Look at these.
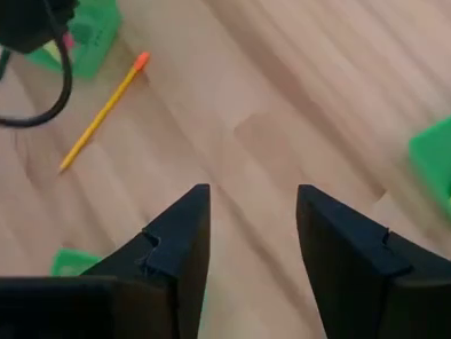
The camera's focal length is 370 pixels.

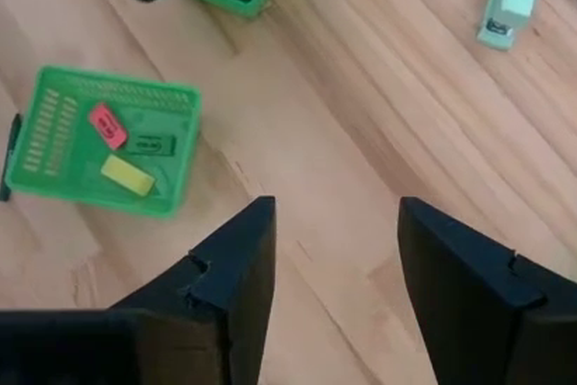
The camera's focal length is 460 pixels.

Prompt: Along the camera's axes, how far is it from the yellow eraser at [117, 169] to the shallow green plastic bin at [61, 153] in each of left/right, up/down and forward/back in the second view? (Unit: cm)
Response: Left 5.7 cm, then up 1.4 cm, then forward 0.6 cm

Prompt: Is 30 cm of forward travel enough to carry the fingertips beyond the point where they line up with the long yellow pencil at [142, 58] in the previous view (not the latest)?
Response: No

